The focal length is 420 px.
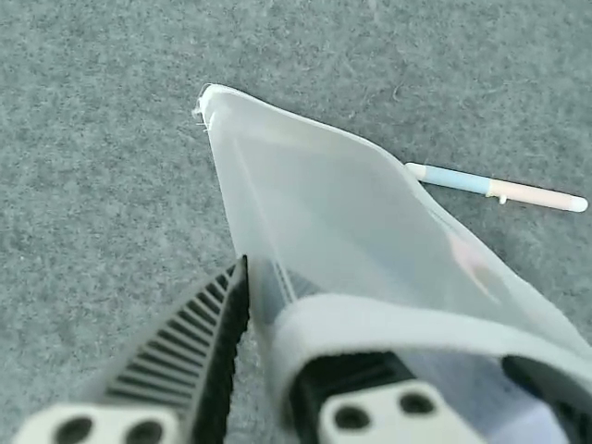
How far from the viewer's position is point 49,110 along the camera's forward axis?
282 millimetres

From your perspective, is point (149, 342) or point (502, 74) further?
point (502, 74)

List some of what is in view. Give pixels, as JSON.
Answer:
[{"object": "pastel pen", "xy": [499, 188]}, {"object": "translucent white pouch", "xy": [324, 213]}]

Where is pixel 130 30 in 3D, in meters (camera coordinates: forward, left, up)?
(0.299, 0.118, 0.140)

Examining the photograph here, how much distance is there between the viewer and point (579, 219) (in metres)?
0.304

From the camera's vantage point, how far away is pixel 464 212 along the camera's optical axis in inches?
11.73

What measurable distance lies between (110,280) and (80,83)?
0.137 meters

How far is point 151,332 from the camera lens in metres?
0.094

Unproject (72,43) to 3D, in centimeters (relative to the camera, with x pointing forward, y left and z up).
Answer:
(29.2, 15.6, 12.8)

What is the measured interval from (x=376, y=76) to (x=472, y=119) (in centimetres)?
7.9

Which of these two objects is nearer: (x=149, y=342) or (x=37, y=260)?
(x=149, y=342)

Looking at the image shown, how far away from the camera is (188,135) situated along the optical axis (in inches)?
11.36

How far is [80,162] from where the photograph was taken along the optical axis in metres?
0.278

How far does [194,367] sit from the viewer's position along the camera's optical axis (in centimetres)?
8.6

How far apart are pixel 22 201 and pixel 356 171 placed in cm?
22.0

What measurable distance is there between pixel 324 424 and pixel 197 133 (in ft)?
0.824

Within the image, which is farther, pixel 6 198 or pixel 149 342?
pixel 6 198

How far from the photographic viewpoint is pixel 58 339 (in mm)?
256
